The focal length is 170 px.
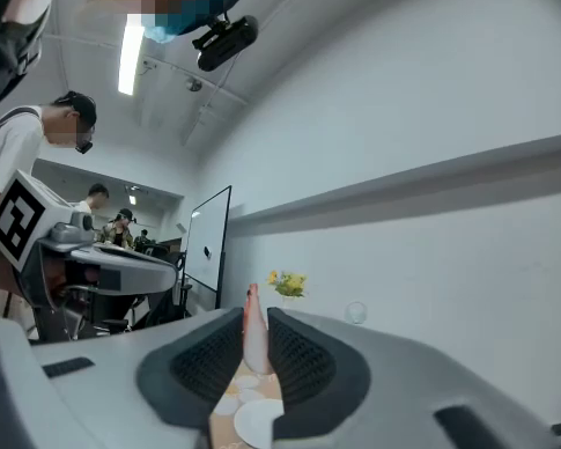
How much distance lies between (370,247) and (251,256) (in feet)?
3.341

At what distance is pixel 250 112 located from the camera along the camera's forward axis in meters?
1.797

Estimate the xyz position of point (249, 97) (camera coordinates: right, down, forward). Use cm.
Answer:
(-35.4, -161.1, 190.4)

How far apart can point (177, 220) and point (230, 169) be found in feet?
5.748

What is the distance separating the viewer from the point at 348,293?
856mm

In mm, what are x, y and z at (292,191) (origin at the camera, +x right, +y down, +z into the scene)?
(74, -206, 1087)

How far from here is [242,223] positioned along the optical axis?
69.37 inches

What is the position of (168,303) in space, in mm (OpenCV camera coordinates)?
(-1040, 761, 1355)

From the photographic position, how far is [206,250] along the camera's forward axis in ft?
4.828

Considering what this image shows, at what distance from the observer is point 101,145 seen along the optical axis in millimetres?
1831

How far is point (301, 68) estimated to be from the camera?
4.069ft

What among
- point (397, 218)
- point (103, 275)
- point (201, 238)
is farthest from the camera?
point (201, 238)

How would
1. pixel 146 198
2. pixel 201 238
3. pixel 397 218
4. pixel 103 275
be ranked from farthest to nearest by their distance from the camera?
pixel 146 198 > pixel 201 238 > pixel 397 218 > pixel 103 275

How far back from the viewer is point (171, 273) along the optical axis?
145 mm

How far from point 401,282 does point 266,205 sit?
94.1 centimetres

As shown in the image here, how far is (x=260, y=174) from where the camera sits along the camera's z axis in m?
1.391

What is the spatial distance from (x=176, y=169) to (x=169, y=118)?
0.921 metres

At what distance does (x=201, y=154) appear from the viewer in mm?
3093

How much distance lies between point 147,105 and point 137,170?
42.72 inches

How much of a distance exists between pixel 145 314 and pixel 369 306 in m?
1.458

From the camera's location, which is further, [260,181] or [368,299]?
[260,181]

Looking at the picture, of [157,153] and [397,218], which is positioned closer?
[397,218]
